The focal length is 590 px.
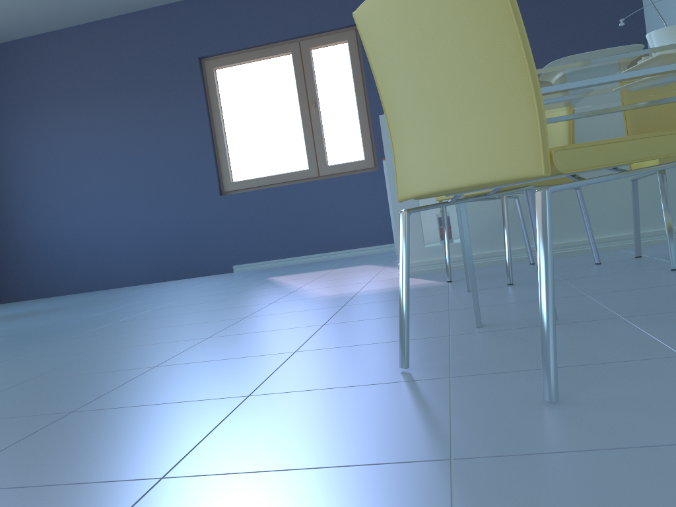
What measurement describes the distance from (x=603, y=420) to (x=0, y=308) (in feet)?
18.0

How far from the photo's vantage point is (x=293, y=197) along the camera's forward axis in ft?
17.2

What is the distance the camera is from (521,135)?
2.88 ft

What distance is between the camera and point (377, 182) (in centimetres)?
508

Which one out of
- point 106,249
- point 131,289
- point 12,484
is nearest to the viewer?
point 12,484

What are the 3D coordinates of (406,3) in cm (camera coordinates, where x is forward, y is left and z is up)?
(97, -11, 41)

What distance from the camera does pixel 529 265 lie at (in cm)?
258

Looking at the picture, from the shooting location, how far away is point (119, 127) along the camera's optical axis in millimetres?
5490

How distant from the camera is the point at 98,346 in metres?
2.06

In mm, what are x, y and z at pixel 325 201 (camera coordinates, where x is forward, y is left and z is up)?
(5182, 108, 459)

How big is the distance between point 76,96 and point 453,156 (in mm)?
5448

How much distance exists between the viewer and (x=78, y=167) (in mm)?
5598

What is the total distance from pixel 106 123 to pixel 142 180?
2.09 feet

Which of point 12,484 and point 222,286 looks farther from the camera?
point 222,286

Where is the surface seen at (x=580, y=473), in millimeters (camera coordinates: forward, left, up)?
(634, -263, -239)

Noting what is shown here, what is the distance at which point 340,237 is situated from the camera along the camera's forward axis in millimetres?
5182

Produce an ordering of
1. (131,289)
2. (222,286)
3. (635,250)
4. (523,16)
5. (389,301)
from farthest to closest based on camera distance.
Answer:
(131,289), (523,16), (222,286), (635,250), (389,301)

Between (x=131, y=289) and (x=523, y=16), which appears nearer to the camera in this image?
(x=523, y=16)

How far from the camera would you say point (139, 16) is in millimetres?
5367

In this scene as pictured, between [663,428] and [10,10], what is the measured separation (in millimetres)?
5776

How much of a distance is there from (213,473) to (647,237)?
2492 mm

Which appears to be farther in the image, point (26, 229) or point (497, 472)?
point (26, 229)

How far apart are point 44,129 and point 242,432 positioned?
5.61m
